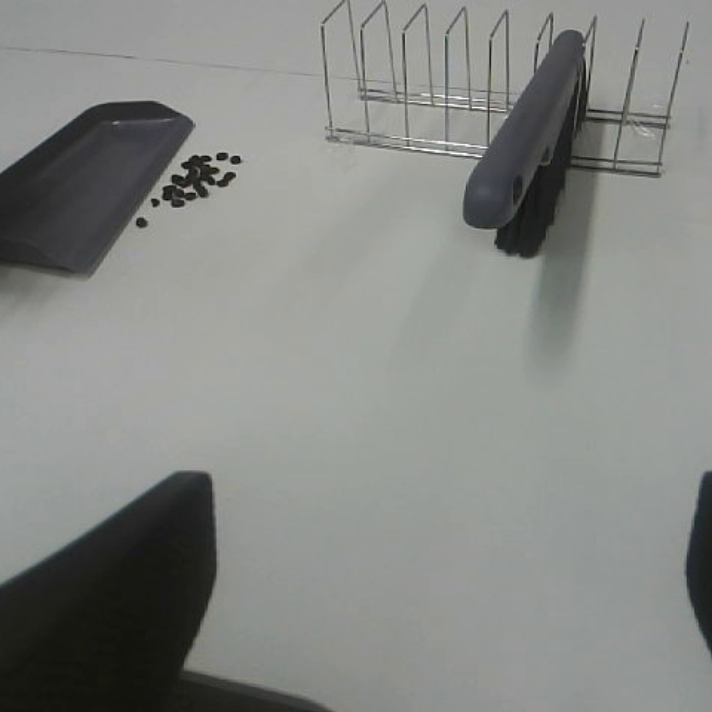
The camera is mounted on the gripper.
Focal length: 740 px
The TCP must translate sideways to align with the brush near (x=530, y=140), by 5cm to the right.
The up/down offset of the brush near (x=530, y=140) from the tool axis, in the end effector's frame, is 2cm up.
